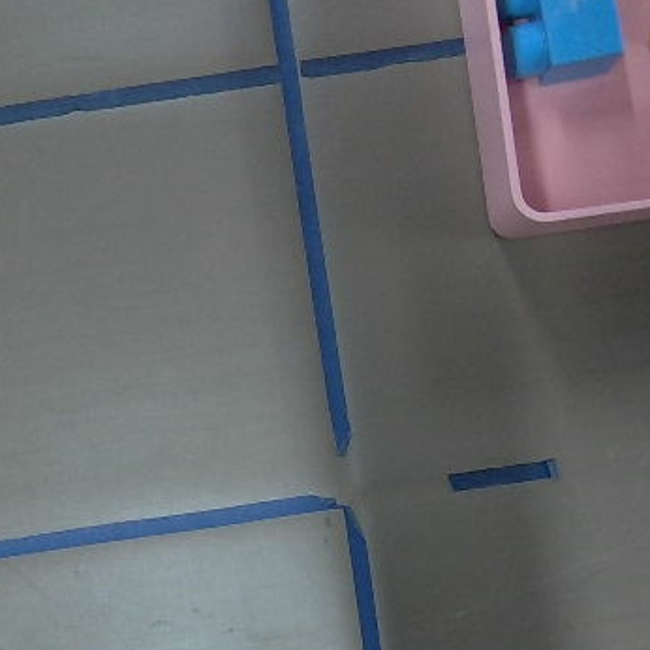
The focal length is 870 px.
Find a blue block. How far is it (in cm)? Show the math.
Location: (566, 40)
Opposite edges: (509, 24), (617, 8)
Size in pixels = √((617 - 509)² + (24 - 8)²) = 109 px
Physical size ≈ 5.5 cm
Depth = focal length · physical size / size in pixels = 870 · 5.5 / 109 = 43.9 cm
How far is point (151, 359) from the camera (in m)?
0.488
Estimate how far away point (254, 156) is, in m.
0.483
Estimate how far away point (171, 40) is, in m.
0.482
